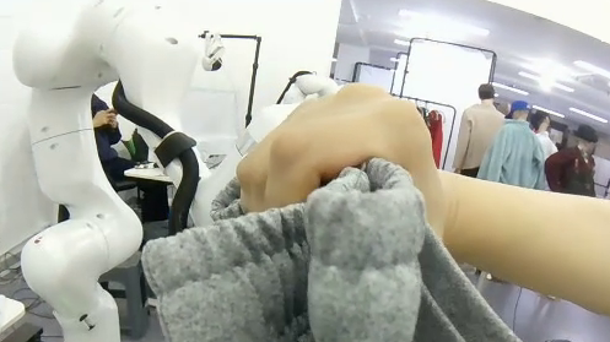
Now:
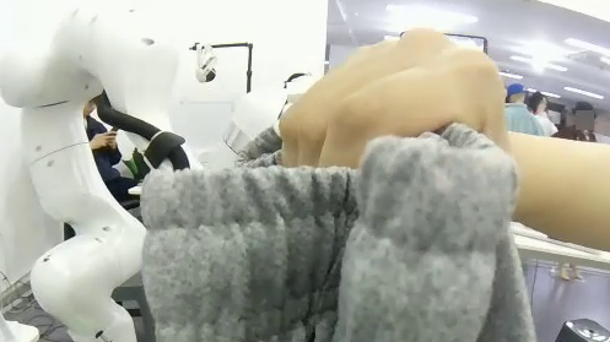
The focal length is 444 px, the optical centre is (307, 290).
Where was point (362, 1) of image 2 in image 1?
[376, 4]
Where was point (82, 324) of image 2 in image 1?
[68, 307]
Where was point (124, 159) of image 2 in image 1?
[123, 140]
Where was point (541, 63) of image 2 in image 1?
[549, 81]
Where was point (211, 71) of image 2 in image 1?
[218, 61]
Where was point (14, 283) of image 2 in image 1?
[3, 254]
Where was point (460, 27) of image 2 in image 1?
[471, 39]
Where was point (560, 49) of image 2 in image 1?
[568, 70]
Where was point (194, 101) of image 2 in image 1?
[199, 88]
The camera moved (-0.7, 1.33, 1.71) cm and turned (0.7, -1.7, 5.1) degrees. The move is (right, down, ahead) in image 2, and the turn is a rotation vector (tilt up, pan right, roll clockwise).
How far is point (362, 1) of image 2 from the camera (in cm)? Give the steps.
Match in image 1: (376, 4)
Lens distortion: too large to triangulate
Depth by eye ≈ 431.6 cm
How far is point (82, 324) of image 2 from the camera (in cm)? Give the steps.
Match in image 1: (68, 307)
Lens distortion: too large to triangulate
Depth by eye ≈ 62.7 cm
